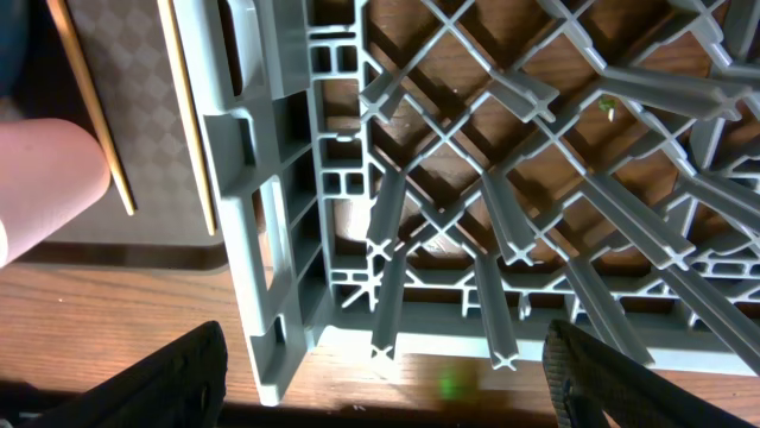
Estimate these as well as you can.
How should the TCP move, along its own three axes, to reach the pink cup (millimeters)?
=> left by 176, then up by 7, then forward by 126
